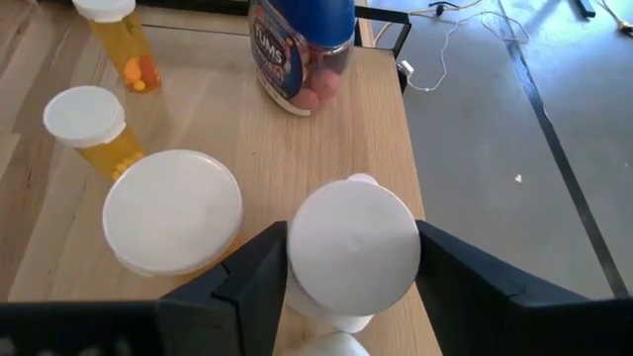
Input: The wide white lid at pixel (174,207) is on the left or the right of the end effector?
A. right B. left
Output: B
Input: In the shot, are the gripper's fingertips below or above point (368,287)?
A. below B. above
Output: B
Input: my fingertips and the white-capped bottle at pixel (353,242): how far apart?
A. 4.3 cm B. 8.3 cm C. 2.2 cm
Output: C
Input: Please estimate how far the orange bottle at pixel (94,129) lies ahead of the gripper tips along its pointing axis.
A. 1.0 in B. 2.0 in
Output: A
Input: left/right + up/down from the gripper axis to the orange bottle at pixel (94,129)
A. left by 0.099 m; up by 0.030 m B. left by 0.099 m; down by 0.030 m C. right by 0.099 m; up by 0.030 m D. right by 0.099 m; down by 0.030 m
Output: A
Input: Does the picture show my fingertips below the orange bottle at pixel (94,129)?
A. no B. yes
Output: B
